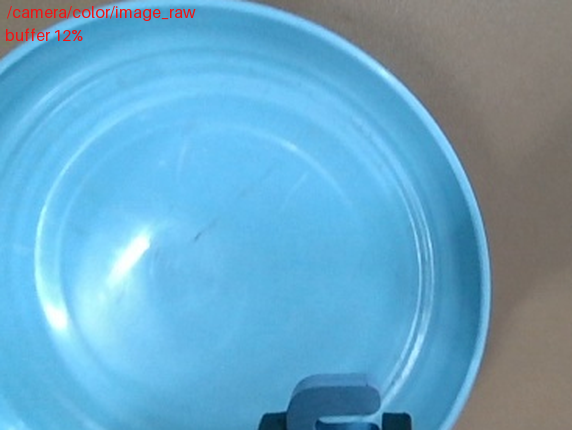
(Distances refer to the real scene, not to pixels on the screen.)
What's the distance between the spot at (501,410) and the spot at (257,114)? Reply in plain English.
My estimate is 6.0 inches.

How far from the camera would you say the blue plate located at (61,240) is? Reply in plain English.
I'd estimate 9.4 inches.

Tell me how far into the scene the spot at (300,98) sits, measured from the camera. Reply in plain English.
About 8.5 inches.

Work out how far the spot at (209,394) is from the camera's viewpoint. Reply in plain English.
9.5 inches.

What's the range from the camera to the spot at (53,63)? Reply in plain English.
Somewhere near 8.4 inches.

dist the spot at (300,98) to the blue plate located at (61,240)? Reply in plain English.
About 4.1 inches apart.

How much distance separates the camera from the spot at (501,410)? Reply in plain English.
Looks like 9.3 inches.

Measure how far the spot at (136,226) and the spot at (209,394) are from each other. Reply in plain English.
I'd say 2.8 inches.

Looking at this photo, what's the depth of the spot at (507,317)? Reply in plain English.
9.0 inches from the camera.

